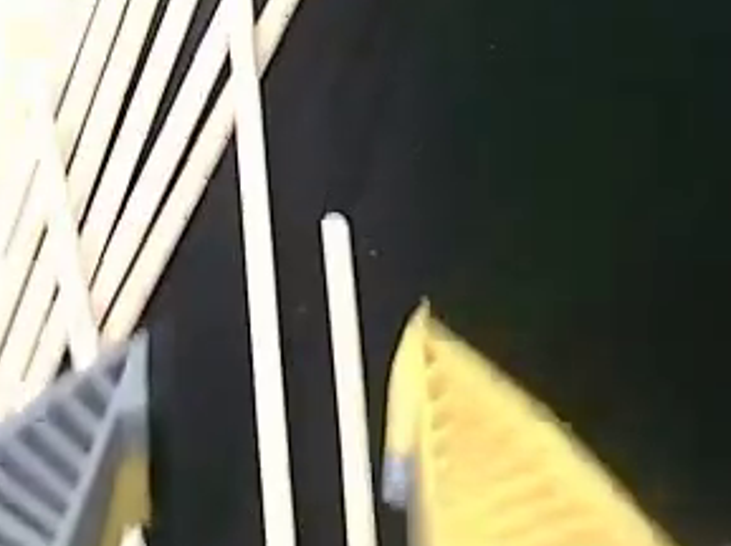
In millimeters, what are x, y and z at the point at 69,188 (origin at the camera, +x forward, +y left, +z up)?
(227, 60, 17)

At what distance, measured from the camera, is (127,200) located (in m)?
0.23

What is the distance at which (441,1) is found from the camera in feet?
0.82

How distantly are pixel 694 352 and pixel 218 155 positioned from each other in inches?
4.16

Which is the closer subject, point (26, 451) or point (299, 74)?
point (26, 451)

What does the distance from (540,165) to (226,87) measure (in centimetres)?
6.9

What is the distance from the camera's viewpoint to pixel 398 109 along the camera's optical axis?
0.24 metres

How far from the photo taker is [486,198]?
24.5 centimetres

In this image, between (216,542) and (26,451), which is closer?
(26,451)

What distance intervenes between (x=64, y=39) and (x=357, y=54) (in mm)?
63

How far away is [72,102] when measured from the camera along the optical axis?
0.756ft

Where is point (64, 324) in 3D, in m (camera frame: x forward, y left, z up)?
(0.223, 0.059, -0.011)

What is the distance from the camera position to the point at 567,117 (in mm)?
252

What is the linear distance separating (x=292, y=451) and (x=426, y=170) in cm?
6.4

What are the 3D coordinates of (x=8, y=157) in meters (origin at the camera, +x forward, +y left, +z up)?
(0.226, 0.072, 0.023)

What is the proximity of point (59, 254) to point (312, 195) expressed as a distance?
53 mm

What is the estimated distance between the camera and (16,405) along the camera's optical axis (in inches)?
8.62

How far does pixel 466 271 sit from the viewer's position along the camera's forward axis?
0.794 feet

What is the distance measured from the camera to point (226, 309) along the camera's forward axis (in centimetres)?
23.1

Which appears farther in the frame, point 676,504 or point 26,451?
point 676,504

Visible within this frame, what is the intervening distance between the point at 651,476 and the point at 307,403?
2.77 inches
